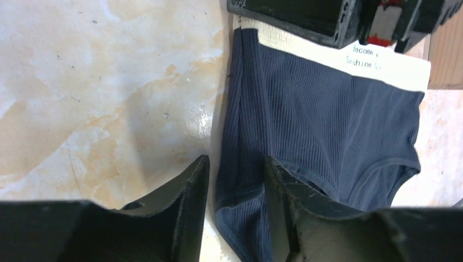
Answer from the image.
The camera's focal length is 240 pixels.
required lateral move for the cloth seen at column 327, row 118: right
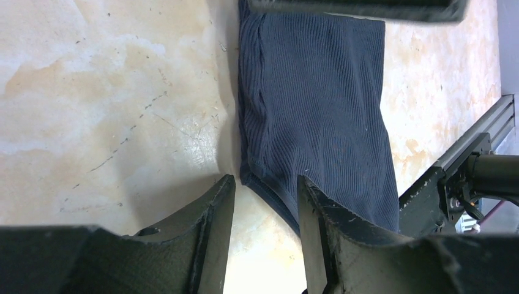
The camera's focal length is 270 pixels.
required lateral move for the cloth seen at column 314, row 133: right
